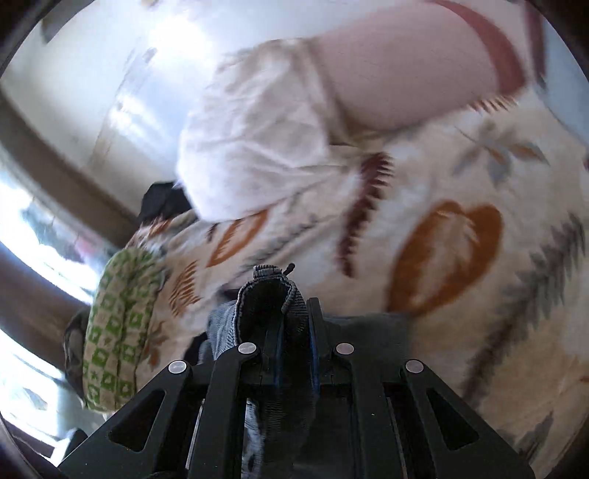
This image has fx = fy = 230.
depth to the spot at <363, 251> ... 24.2 centimetres
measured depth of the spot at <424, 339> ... 15.7 centimetres
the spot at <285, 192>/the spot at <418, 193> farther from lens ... the spot at <285, 192>
